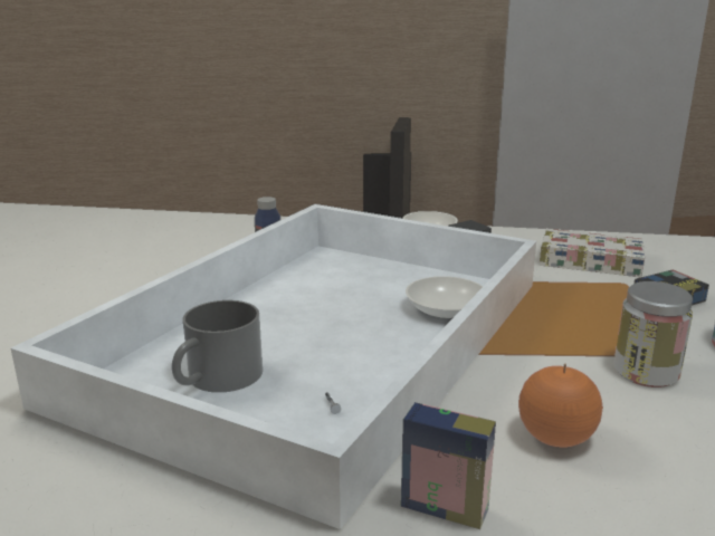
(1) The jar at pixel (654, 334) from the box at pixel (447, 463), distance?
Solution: 33.7 centimeters
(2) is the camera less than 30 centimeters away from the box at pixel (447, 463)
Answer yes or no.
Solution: No
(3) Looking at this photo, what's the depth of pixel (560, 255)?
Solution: 115.6 centimeters
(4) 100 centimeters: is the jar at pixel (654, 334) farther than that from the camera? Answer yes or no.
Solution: No
